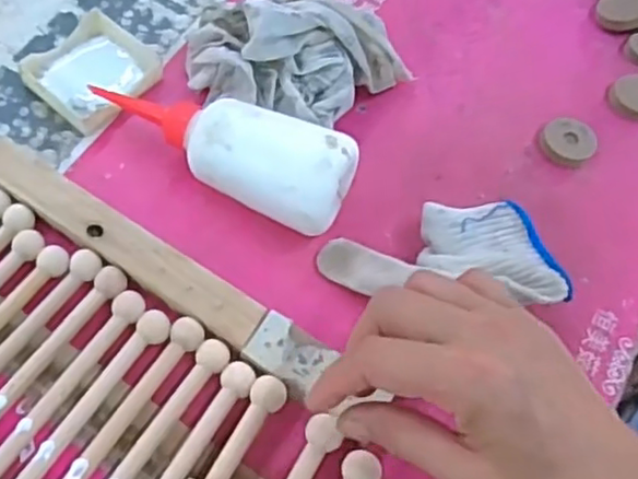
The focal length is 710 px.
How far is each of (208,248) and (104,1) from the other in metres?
0.22

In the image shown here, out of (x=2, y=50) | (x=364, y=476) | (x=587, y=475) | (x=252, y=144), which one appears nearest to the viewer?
(x=587, y=475)

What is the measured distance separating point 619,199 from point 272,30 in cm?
25.2

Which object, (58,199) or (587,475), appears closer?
(587,475)

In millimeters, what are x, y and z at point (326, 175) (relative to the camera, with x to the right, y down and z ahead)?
(3, -37, 407)

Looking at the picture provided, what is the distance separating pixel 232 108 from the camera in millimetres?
424

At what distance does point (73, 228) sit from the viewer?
41.1 cm

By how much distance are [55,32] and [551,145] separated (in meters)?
0.36

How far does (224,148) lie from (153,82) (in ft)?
0.34

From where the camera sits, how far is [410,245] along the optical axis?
1.481 feet

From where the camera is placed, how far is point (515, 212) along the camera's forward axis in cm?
44.1

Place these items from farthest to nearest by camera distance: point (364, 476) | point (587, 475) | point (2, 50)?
point (2, 50)
point (364, 476)
point (587, 475)

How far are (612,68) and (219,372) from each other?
365 millimetres

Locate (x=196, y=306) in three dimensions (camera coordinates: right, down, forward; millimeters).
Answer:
(-71, 38, 402)

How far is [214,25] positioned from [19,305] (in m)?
0.22

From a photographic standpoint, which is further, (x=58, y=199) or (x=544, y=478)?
(x=58, y=199)

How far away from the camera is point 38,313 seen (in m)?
0.40

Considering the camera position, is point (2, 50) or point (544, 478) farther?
point (2, 50)

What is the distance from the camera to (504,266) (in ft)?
1.35

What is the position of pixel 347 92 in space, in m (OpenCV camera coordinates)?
(0.018, -0.097, 0.471)

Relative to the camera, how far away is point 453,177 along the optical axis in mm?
491

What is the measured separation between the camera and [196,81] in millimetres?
475

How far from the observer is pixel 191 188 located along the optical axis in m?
0.46
